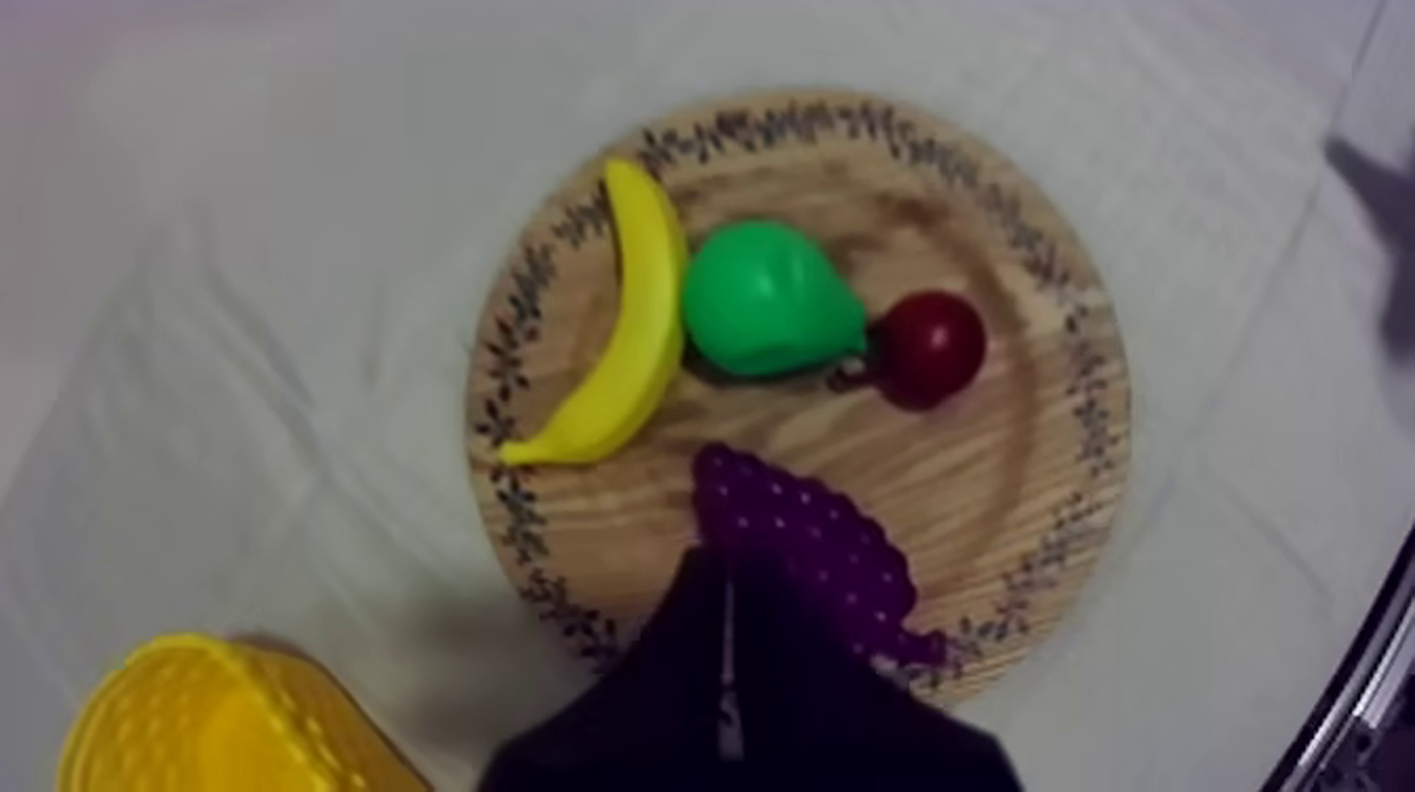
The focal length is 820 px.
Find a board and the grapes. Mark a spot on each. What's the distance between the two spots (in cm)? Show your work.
Board: pixel (1051, 274), depth: about 37.8 cm
Grapes: pixel (811, 538), depth: about 33.2 cm
Difference across the image: about 17.6 cm
Depth difference = 37.8 - 33.2 = 4.6 cm
Distance = sqrt(difference across the image^2 + depth difference^2) = sqrt(17.6^2 + 4.6^2) = 18.2 cm
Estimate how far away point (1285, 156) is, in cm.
38.4
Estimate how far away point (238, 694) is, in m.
0.386
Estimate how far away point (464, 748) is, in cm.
37.9
